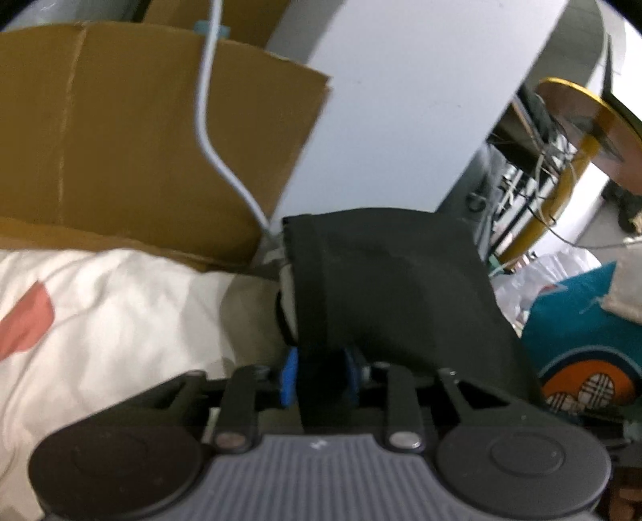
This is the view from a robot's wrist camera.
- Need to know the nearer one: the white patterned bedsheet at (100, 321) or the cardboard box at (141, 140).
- the white patterned bedsheet
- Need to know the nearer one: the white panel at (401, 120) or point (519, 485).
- point (519, 485)
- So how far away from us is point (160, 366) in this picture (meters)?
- 0.183 meters
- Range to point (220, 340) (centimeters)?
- 22.0 centimeters
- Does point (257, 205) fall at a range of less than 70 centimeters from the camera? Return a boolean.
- true
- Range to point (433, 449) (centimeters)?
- 5.6 centimeters
